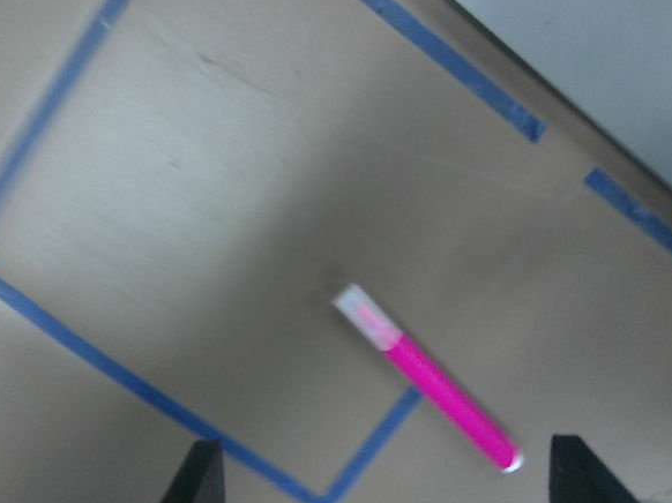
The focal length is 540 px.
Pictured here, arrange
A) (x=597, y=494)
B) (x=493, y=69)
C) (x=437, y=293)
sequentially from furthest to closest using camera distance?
(x=437, y=293) > (x=493, y=69) > (x=597, y=494)

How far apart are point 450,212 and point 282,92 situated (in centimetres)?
10.7

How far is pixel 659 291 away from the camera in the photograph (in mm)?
285

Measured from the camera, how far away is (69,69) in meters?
0.28

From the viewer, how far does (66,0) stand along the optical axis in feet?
0.88

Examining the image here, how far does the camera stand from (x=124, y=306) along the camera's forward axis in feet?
0.97

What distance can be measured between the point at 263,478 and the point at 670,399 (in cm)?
23.4

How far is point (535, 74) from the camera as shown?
0.866 ft

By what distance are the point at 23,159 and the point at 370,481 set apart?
26.0 centimetres

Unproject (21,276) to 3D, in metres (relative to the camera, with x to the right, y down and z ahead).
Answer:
(-0.172, 0.014, 0.294)

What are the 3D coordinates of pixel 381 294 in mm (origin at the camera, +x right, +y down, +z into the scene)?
(25, 24, 290)

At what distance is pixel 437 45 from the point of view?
26.8 cm

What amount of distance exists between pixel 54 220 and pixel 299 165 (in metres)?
0.14

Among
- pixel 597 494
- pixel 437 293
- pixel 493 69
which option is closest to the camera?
pixel 597 494

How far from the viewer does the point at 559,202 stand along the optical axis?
0.28m

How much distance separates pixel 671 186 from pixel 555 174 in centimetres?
5.6

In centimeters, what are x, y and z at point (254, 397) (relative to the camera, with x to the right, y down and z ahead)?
(-4.6, 8.2, 30.2)

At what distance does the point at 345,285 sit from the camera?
0.29 m

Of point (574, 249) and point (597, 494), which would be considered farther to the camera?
point (574, 249)

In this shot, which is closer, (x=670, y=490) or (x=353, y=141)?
(x=353, y=141)

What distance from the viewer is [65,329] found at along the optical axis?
298 mm

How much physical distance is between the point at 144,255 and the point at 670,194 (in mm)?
278
